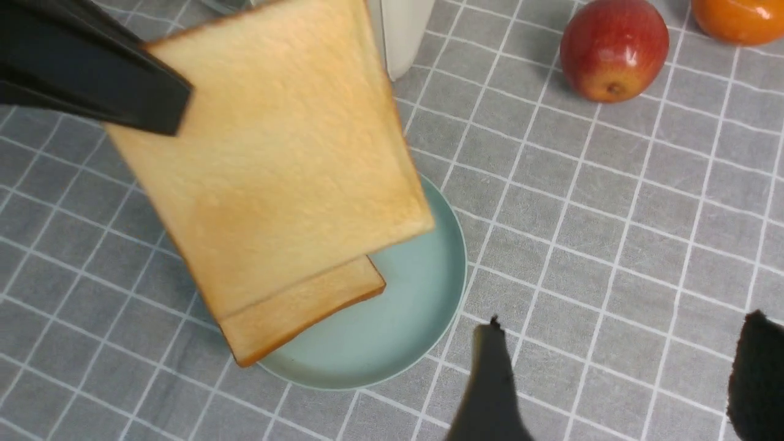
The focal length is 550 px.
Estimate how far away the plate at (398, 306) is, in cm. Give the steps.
Physical size ≈ 15.9 cm
Edges: (317, 389), (460, 226)
Apparent size = sqrt((460 - 317)^2 + (389 - 226)^2) = 217 px
Distance = focal length * physical size / apparent size = 550 * 15.9 / 217 = 40.3 cm
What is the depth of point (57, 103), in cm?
20.0
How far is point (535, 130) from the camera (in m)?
0.473
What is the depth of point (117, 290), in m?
0.440
